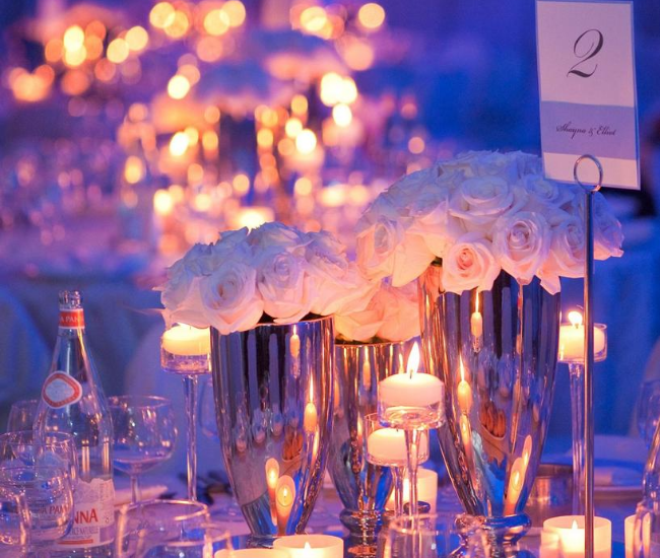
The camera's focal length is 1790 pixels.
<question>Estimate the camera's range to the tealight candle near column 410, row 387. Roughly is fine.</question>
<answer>2.1 m.</answer>
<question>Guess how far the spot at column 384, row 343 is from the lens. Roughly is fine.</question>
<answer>2.3 m.</answer>
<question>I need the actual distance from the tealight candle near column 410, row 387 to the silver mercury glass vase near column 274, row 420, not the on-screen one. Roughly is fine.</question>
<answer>0.2 m.</answer>
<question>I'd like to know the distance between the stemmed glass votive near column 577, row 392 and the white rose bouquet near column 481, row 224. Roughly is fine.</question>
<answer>0.4 m.</answer>
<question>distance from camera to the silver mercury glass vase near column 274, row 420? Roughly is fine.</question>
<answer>2.2 m.</answer>
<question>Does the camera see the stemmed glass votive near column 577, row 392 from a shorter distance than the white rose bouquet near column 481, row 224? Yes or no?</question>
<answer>No.</answer>
